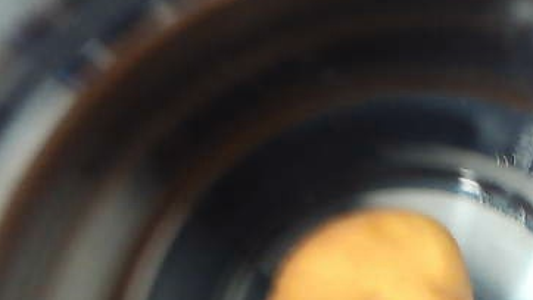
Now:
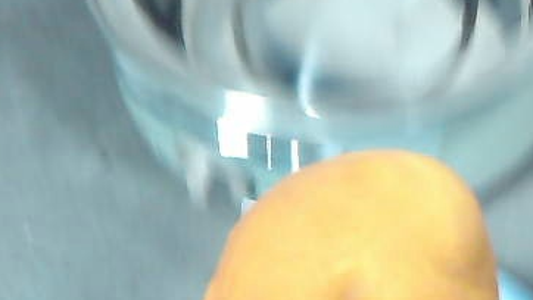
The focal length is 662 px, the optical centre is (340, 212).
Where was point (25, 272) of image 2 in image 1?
out of view
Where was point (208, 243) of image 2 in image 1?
out of view
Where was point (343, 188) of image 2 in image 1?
moved
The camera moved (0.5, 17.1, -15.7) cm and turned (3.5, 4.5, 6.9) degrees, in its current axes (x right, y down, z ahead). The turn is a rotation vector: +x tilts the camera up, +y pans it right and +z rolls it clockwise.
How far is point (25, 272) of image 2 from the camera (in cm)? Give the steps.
In image 1: out of view, so can't triangulate
Estimated depth ≈ 37.3 cm
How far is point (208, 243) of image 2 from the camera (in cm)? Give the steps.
In image 1: out of view, so can't triangulate
Estimated depth ≈ 37.2 cm
